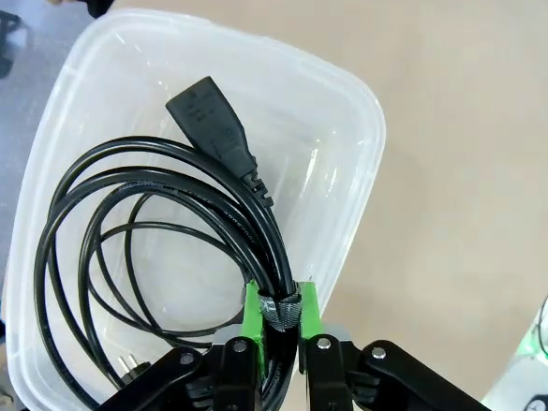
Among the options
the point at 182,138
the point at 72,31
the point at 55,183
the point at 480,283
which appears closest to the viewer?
the point at 55,183

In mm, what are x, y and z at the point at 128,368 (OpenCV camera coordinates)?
(-147, 161, 291)

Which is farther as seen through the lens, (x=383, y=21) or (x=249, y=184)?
(x=383, y=21)

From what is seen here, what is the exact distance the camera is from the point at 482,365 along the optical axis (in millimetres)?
318

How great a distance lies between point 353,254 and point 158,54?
0.776ft

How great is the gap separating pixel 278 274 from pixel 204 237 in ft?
0.523

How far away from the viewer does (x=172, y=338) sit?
28.6 centimetres

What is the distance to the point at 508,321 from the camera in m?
0.313

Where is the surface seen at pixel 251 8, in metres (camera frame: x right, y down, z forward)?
(-0.022, -0.189, 0.288)

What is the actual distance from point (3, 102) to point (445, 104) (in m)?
1.734

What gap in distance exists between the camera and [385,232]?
305 mm

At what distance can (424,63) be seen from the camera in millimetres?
291

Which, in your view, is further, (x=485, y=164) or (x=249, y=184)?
(x=485, y=164)

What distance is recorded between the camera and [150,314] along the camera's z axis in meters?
0.294

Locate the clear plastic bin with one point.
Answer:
(358, 109)

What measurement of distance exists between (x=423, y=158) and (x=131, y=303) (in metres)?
0.310

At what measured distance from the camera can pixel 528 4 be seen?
0.919 ft

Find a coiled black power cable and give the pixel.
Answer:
(153, 222)

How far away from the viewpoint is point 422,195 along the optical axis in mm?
302
